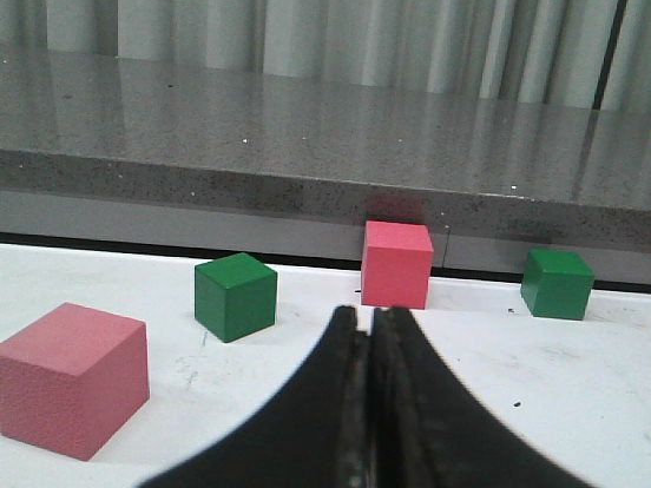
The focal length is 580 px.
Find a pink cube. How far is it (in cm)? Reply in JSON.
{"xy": [74, 381], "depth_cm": 31.4}
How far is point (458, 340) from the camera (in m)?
0.49
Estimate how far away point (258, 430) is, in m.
0.07
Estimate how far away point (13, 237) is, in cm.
58.1
